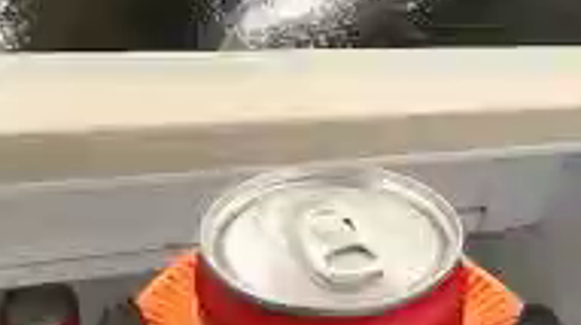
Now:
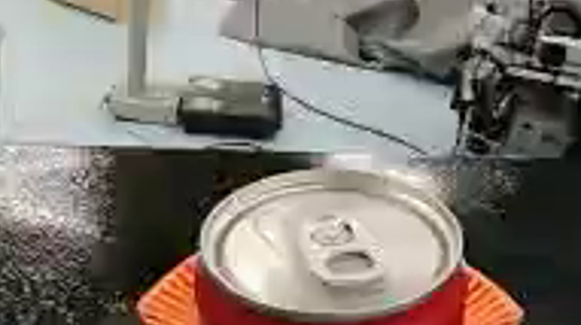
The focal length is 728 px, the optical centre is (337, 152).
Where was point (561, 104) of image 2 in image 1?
out of view
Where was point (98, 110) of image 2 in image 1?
out of view
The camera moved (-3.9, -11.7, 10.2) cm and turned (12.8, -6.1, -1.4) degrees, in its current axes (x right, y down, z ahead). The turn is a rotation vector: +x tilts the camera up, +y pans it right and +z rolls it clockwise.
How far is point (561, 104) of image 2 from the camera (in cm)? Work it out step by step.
In image 1: out of view, so can't triangulate
Depth ≈ 230.8 cm
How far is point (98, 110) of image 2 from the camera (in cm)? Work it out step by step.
In image 1: out of view, so can't triangulate
Depth ≈ 249.5 cm
